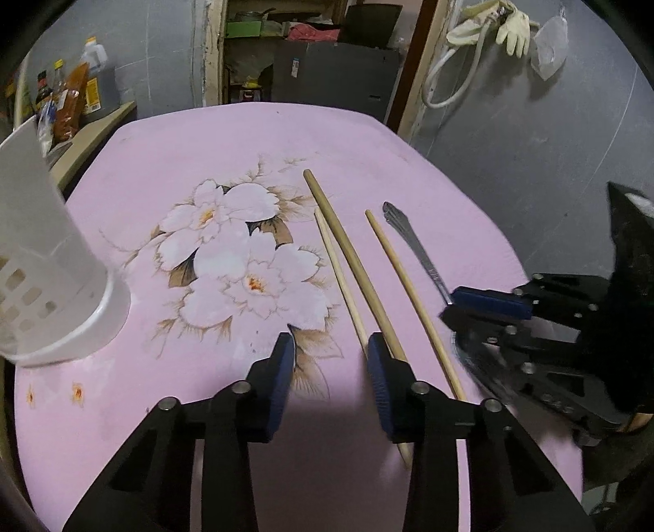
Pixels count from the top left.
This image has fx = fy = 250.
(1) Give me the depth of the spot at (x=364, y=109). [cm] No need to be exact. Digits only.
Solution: 106
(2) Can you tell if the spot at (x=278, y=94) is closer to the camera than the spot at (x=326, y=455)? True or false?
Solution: false
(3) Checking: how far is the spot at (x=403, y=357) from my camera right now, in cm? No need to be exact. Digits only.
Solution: 14
